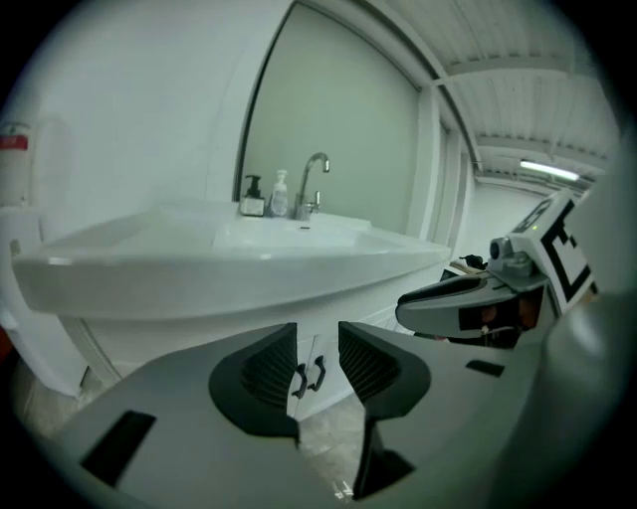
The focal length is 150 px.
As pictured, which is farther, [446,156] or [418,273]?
[446,156]

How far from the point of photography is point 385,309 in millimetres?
285

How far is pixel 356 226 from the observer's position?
823 mm

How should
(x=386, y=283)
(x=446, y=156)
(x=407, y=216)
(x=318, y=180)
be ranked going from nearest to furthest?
(x=386, y=283)
(x=318, y=180)
(x=407, y=216)
(x=446, y=156)

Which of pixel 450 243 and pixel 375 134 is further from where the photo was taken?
pixel 450 243

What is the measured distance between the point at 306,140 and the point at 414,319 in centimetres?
89.5

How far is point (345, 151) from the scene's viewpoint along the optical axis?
828 mm

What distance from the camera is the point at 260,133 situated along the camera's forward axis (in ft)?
1.882

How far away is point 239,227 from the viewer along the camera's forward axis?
42.6cm

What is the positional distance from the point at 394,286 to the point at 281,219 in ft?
1.374

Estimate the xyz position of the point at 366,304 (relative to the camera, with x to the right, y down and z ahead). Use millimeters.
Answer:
(79, 84, 234)

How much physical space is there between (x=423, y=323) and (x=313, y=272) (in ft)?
0.339

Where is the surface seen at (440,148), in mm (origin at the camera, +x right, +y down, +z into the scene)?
(1692, -1469, 1491)

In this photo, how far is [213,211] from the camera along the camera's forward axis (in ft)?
1.498

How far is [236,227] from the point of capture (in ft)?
1.380

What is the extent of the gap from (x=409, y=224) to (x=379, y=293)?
150.1cm

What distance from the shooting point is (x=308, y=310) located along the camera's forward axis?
0.164m

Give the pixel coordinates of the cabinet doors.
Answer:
(333,374)
